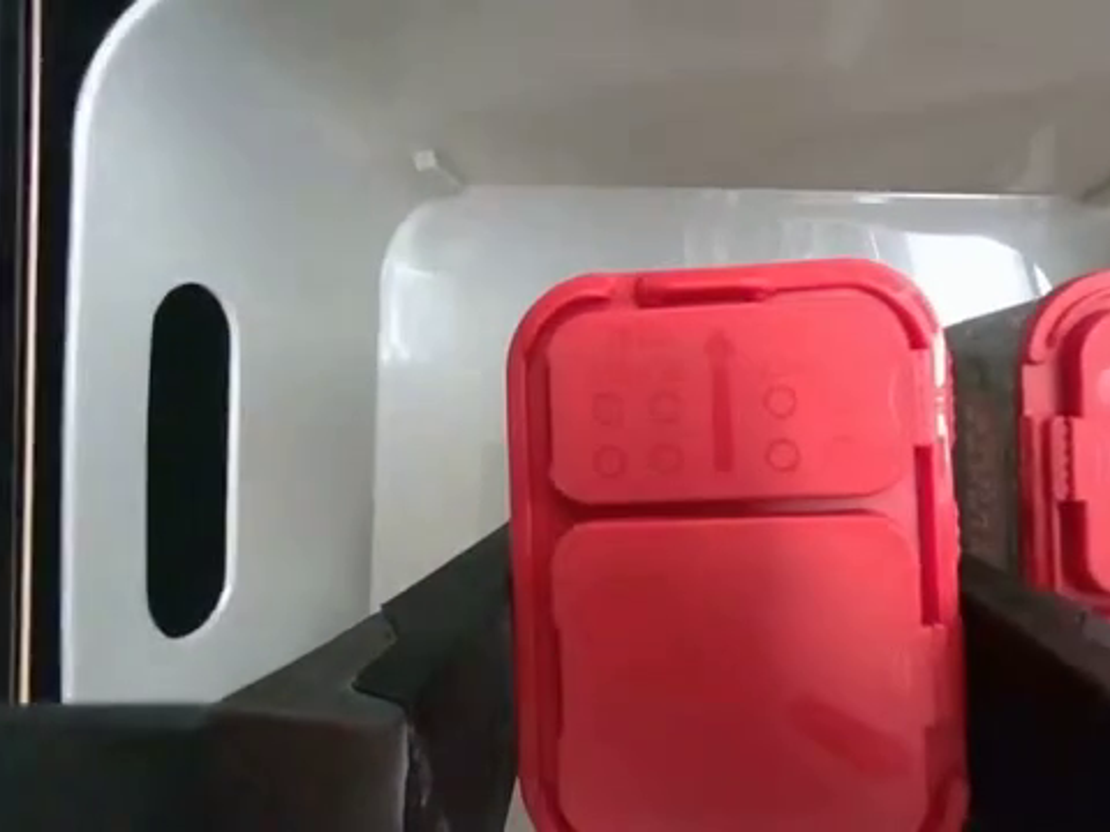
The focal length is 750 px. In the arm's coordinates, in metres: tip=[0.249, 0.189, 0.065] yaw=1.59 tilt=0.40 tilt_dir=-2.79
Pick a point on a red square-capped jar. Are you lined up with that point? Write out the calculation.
Red square-capped jar: pixel (734, 555)
Where the gripper would land: (720, 547)
Gap right in the image: about 0.003 m
Gap up in the image: about 0.004 m
Image right, in the arm's axes = (cos(yaw), sin(yaw)) = (cos(1.59), sin(1.59)) = (-0.019, 1.000)
Image up, in the arm's axes = (-sin(yaw), cos(yaw)) = (-1.000, -0.019)
Move = gap right * image right + gap up * image up = 0.003 * (-0.019, 1.000) + 0.004 * (-1.000, -0.019) = (-0.004, 0.003) m
New position = tip + move = (0.249, 0.189) + (-0.004, 0.003) = (0.245, 0.192) m
Distance to move = sqrt((-0.004)^2 + 0.003^2) = 0.005 m
Lined up (within 0.02 m)? 0.005 < 0.02, so yes
